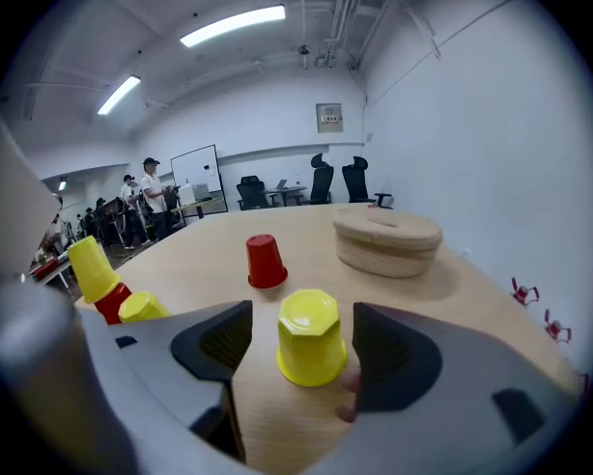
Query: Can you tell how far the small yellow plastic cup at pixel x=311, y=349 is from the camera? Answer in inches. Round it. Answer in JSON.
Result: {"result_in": 3}
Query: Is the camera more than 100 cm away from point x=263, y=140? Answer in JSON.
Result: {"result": true}
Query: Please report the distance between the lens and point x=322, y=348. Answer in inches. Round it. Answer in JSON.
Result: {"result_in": 3}
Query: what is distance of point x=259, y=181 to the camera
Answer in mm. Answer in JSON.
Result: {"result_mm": 2624}
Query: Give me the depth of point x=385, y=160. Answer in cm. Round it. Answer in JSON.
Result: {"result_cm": 177}
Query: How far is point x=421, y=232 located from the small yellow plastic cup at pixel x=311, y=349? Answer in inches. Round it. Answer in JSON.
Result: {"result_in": 9}
